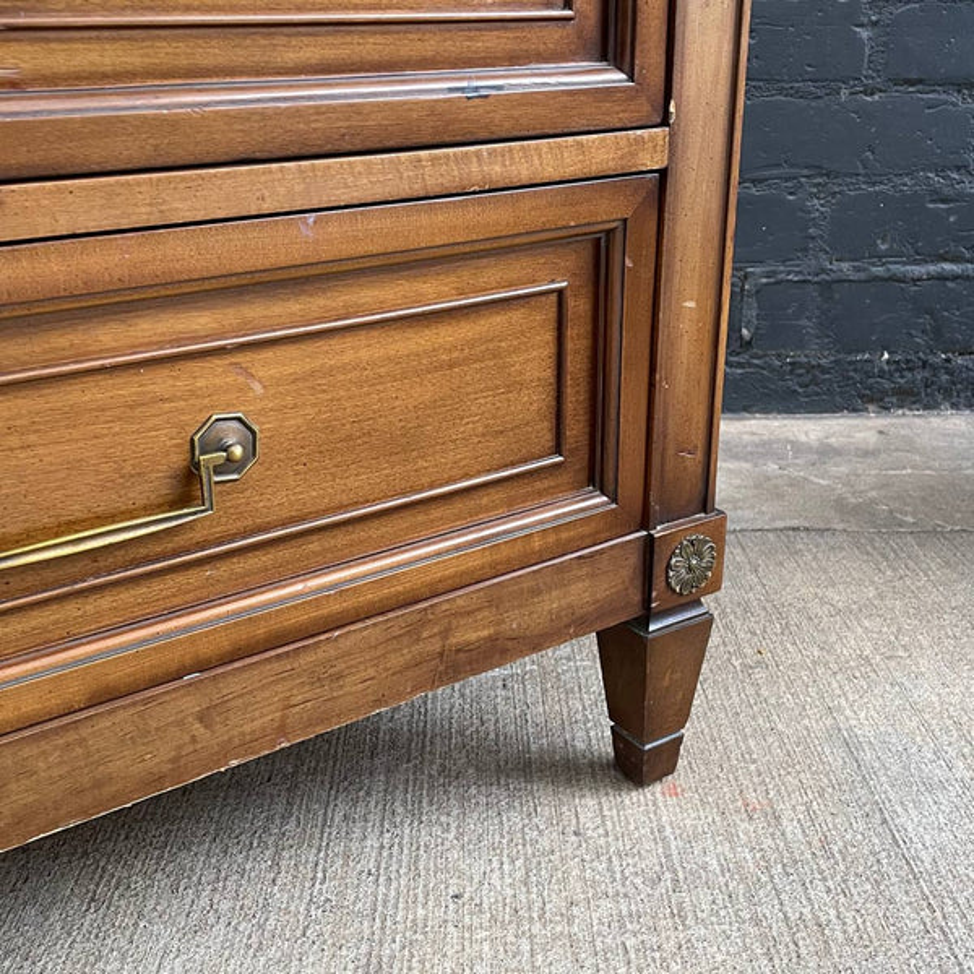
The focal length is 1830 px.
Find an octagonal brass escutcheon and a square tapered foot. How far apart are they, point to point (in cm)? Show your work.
Octagonal brass escutcheon: pixel (226, 442), depth: about 106.1 cm
Square tapered foot: pixel (653, 687), depth: about 129.3 cm
Gap in the image plane: about 31.7 cm
Depth gap = 129.3 - 106.1 = 23.2 cm
Total distance = sqrt(gap in the image plane^2 + depth gap^2) = sqrt(31.7^2 + 23.2^2) = 39.3 cm
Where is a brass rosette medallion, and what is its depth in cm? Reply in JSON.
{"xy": [692, 564], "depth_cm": 126.2}
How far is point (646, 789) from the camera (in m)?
1.330
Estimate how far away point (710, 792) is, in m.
1.327
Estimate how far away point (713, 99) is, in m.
1.158
